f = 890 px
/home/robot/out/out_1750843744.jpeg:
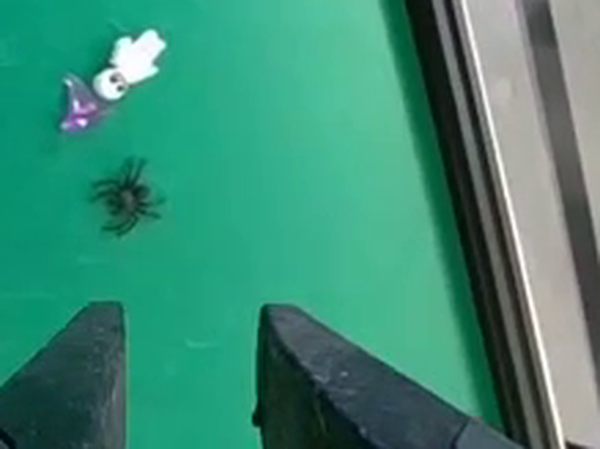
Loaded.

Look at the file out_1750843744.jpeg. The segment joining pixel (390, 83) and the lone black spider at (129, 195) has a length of 6.1 inches.
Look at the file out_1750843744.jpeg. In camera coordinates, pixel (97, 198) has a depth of 14.4 inches.
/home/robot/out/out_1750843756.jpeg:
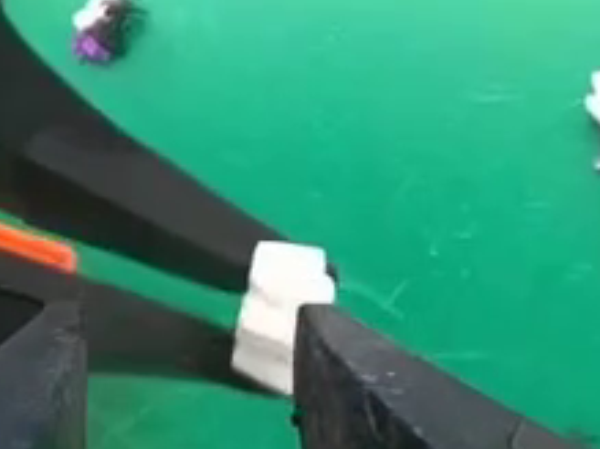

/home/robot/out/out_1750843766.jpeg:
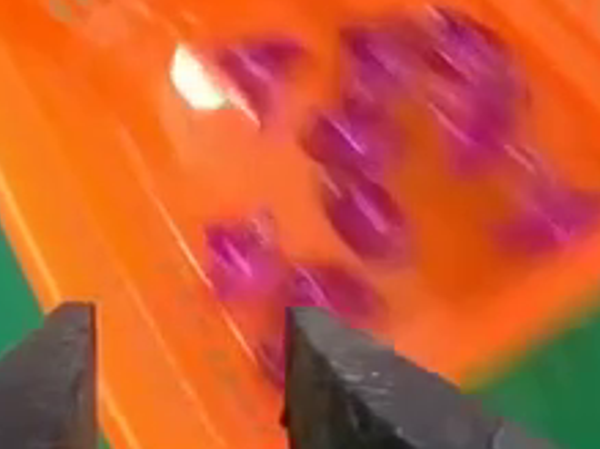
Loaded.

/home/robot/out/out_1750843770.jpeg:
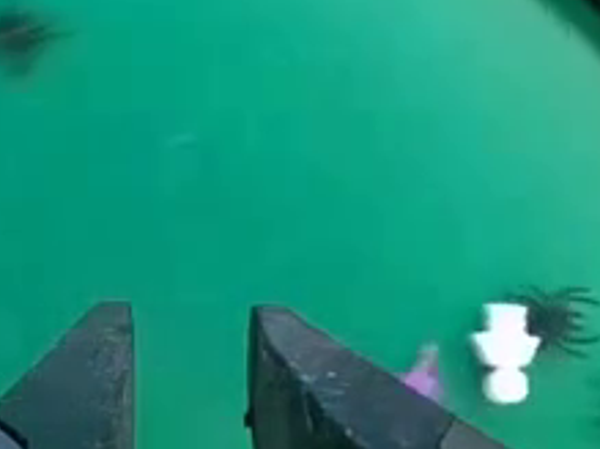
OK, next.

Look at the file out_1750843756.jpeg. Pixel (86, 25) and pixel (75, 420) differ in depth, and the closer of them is pixel (75, 420).
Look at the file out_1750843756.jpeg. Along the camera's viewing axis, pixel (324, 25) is 19.3 inches out.
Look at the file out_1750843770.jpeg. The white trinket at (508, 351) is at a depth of 13.6 inches.
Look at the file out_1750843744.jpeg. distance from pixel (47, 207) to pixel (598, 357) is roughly 65.2 inches
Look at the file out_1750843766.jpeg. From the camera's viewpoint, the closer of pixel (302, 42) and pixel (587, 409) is pixel (587, 409).
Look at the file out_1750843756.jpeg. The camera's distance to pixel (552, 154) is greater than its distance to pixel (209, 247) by 11.3 inches.
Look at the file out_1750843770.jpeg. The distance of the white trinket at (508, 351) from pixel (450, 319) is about 0.9 inches.
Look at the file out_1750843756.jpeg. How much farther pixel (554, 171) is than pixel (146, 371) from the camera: 11.2 inches.
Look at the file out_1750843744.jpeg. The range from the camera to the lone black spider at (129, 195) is 14.7 inches.
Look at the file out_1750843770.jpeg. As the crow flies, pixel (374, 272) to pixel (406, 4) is 4.3 inches.
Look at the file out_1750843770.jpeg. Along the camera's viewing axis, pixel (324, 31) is 13.9 inches out.
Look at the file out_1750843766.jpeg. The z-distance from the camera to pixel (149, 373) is 6.6 inches.
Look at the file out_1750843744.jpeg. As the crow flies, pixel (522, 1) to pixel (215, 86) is 57.1 inches.
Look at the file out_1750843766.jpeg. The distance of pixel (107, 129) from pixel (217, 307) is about 2.3 inches.
